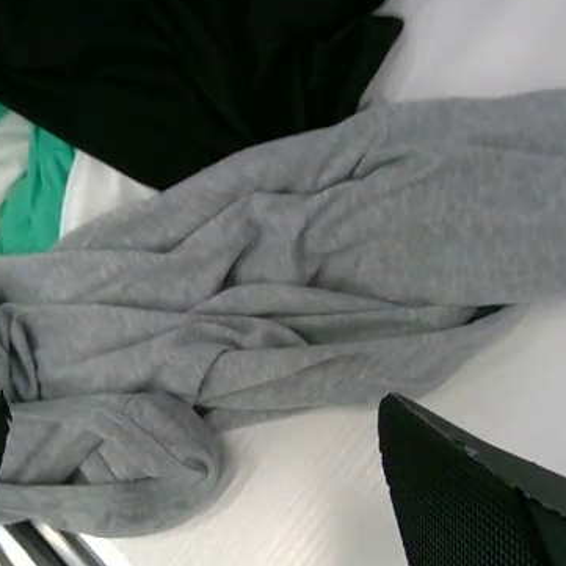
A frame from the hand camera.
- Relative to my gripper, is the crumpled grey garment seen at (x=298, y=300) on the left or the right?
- right
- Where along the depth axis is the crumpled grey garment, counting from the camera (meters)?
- 0.299 m
